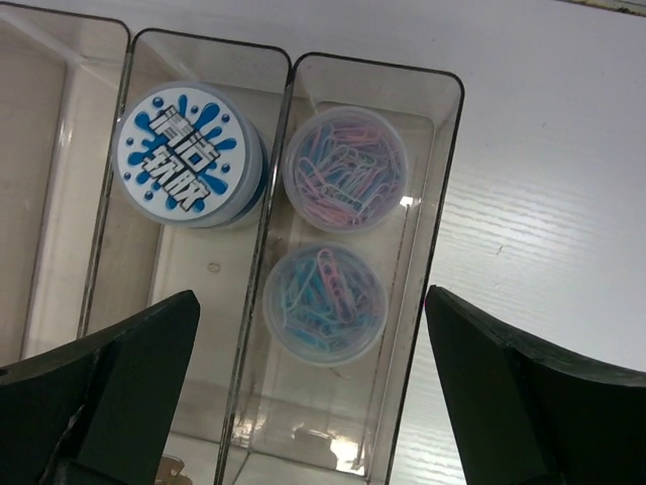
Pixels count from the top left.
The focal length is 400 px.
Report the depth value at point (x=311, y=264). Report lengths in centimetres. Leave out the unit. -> 19.6
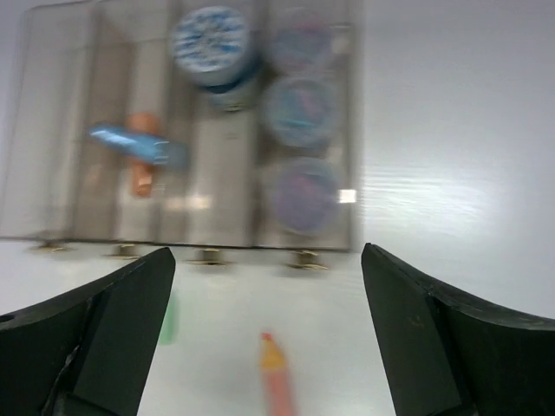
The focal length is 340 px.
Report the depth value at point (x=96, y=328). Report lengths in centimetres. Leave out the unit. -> 8.8
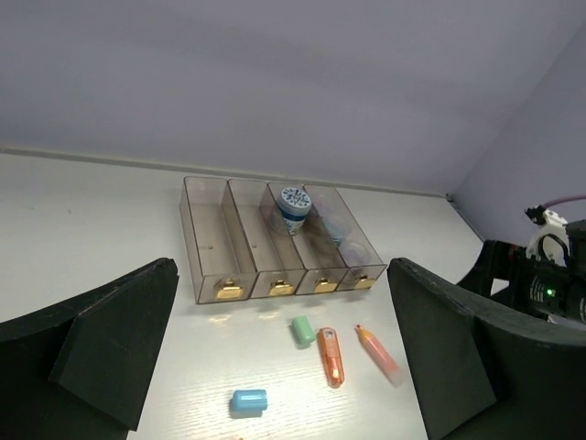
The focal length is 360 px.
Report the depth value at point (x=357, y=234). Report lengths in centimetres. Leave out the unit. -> 68.4
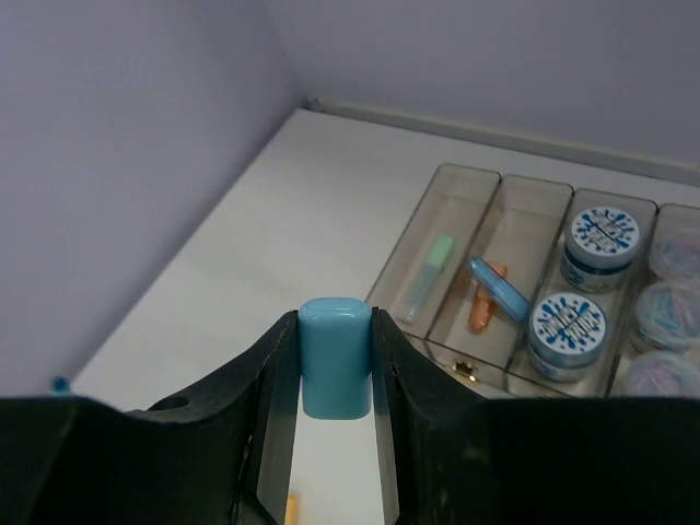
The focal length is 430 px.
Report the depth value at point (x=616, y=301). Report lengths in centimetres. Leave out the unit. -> 43.2
